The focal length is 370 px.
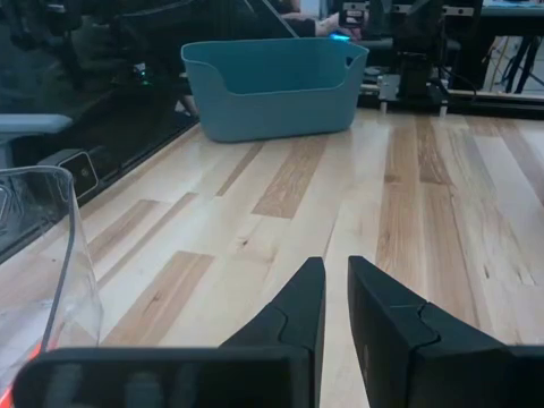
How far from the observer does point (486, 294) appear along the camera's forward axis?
280 mm

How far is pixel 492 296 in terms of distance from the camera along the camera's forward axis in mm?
278

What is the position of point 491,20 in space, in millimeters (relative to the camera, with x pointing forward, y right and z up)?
(959, 601, 503)

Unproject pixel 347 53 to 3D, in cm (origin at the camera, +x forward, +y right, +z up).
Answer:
(60.9, 12.7, 25.2)

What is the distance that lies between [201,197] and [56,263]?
0.506 feet

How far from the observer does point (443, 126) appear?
60.2 cm

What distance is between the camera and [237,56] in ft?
2.11

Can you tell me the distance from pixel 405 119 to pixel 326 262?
0.41 meters

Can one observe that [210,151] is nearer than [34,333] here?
No

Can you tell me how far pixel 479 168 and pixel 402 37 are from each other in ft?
0.87

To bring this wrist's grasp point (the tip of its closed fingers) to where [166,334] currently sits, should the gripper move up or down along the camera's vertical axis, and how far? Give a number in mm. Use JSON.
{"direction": "down", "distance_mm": 74}

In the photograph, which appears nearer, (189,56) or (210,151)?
(210,151)

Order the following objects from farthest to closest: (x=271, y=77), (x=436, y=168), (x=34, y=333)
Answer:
1. (x=271, y=77)
2. (x=436, y=168)
3. (x=34, y=333)

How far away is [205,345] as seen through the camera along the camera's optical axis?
0.841ft

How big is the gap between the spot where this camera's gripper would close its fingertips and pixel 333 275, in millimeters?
207

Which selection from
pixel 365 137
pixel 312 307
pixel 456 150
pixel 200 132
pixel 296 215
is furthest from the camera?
pixel 200 132

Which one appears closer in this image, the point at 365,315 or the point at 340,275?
the point at 365,315

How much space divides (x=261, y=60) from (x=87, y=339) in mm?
536

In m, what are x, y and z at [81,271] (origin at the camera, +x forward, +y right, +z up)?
(0.234, -0.117, -0.041)

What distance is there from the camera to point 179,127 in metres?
0.62

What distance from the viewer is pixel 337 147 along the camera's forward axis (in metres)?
0.54

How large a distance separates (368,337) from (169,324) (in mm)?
222

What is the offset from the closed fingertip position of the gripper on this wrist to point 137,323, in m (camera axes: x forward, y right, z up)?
(0.168, -0.117, -0.068)

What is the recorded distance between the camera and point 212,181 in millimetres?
460

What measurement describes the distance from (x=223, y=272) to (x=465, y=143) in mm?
429

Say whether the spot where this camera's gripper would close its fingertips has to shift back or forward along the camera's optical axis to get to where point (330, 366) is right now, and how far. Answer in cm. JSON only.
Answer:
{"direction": "forward", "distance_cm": 12.8}

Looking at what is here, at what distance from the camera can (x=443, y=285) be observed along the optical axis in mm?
291
